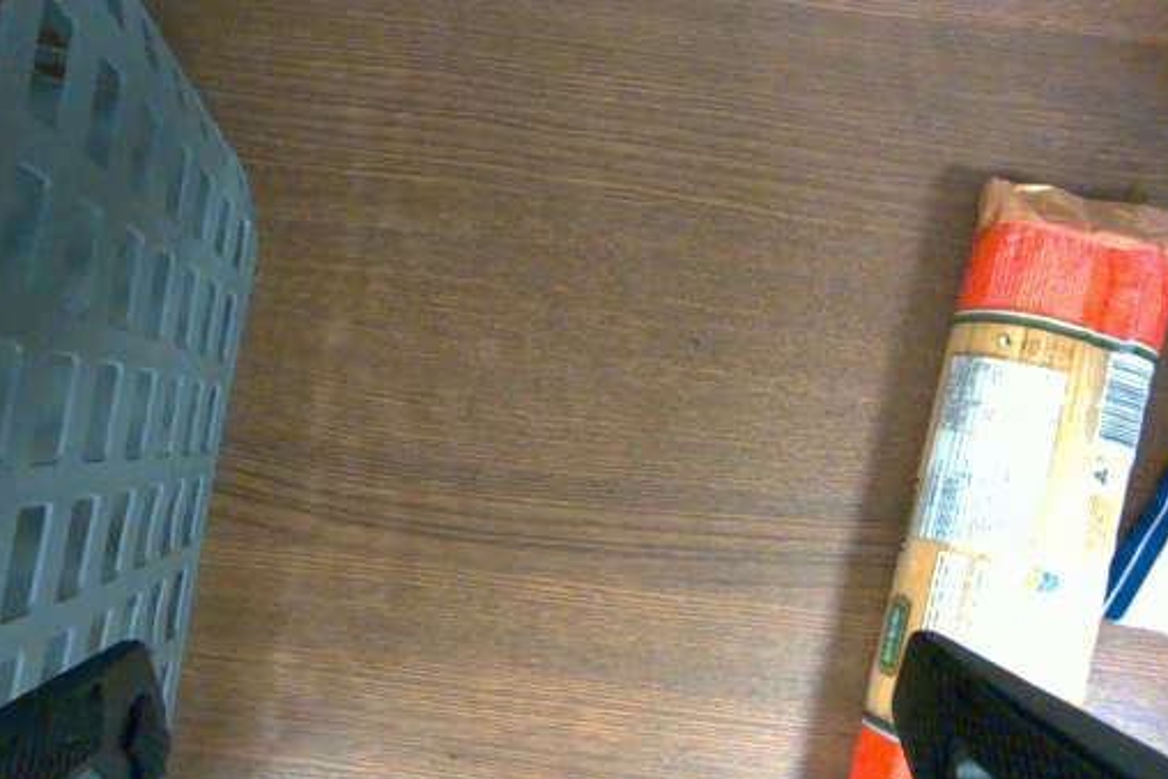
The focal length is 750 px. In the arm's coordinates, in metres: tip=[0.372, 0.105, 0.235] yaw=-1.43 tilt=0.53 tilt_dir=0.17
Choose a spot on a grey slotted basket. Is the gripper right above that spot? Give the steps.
Grey slotted basket: at (28, 210)
Spot straight below the gripper: (539, 528)
Offset right in the picture ≈ -0.122 m
Offset up in the picture ≈ 0.087 m
Picture right, in the arm's axes = (cos(yaw), sin(yaw)) = (cos(-1.43), sin(-1.43)) = (0.140, -0.990)
Picture up, in the arm's axes = (-sin(yaw), cos(yaw)) = (0.990, 0.140)
Move = offset right * picture right + offset up * picture up = -0.122 * (0.140, -0.990) + 0.087 * (0.990, 0.140) = (0.069, 0.133) m
Target = tip + move = (0.372, 0.105) + (0.069, 0.133) = (0.441, 0.238) m
Distance to move = sqrt(0.069^2 + 0.133^2) = 0.150 m
Lined up (within 0.02 m)? 0.150 >= 0.02, so no
